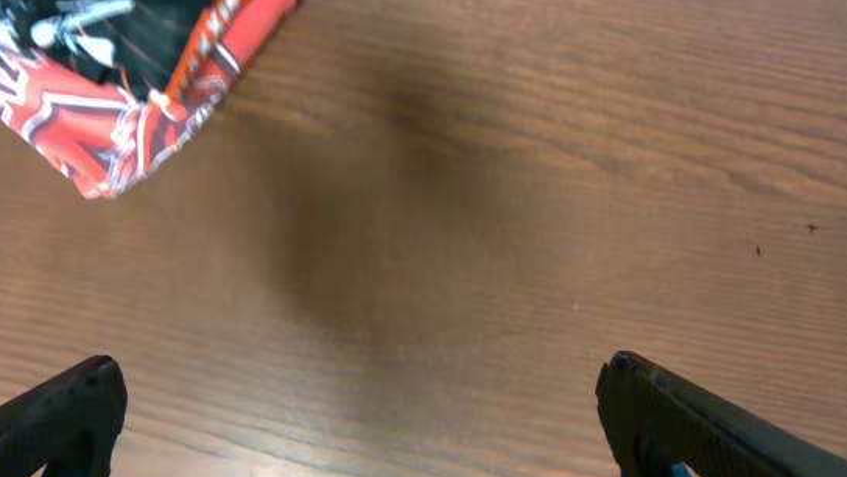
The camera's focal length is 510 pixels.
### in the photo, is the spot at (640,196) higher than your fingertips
Yes

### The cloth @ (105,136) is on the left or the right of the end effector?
Left

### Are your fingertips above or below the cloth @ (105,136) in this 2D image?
Below

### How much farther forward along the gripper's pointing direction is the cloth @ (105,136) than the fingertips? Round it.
About 19 cm

